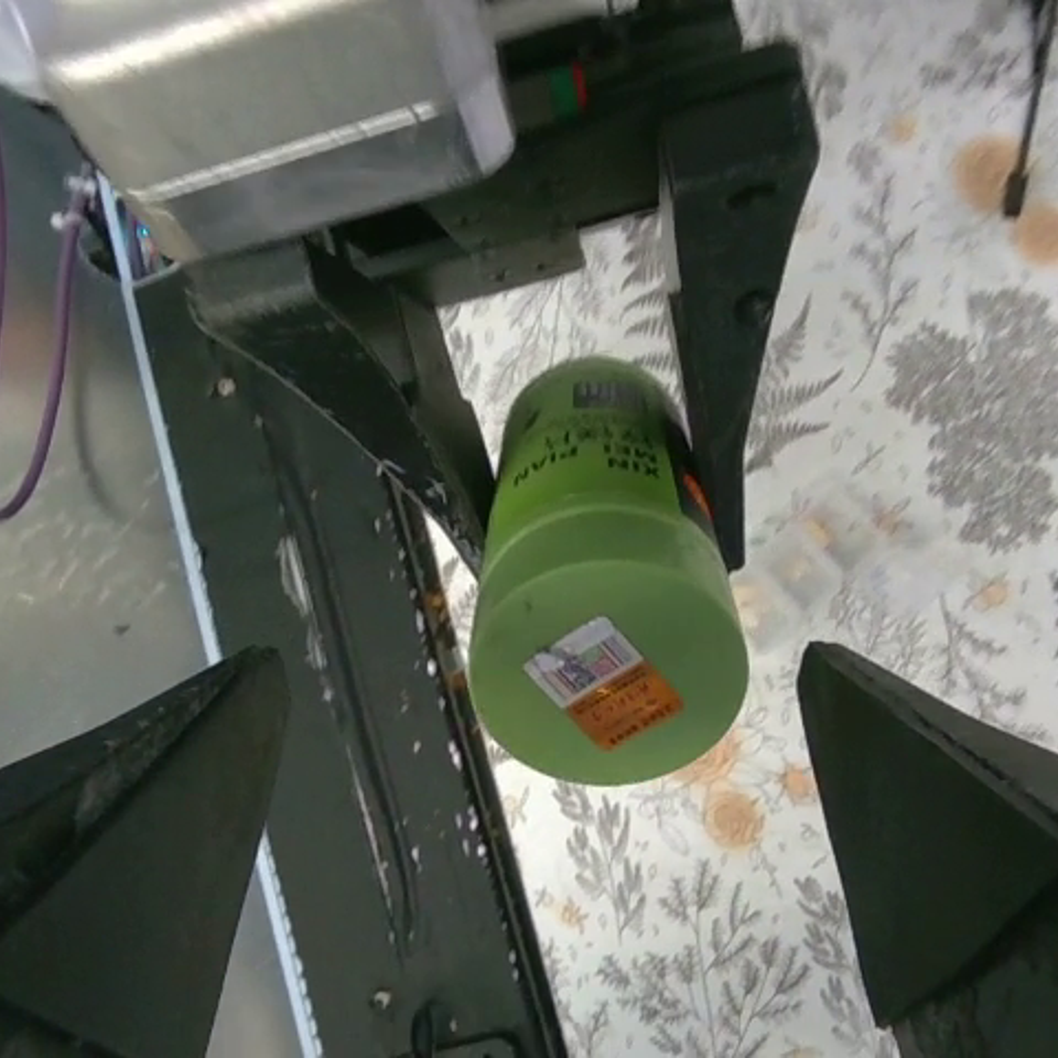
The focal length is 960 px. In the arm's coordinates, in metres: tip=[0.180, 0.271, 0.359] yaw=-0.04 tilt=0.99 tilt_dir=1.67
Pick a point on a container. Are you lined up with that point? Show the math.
Container: at (605, 655)
Spot straight below the gripper: (560, 654)
Offset right in the image ≈ 0.007 m
Offset up in the image ≈ -0.001 m
Image right, in the arm's axes = (cos(yaw), sin(yaw)) = (cos(-0.04), sin(-0.04)) = (0.999, -0.040)
Image up, in the arm's axes = (-sin(yaw), cos(yaw)) = (0.040, 0.999)
Move = offset right × image right + offset up × image up = 0.007 × (0.999, -0.040) + (-0.001) × (0.040, 0.999) = (0.007, -0.001) m
Goal = tip + move = (0.180, 0.271) + (0.007, -0.001) = (0.187, 0.270) m
Distance to move = √(0.007² + (-0.001)²) = 0.007 m
Lined up (within 0.02 m)? 0.007 < 0.02, so yes
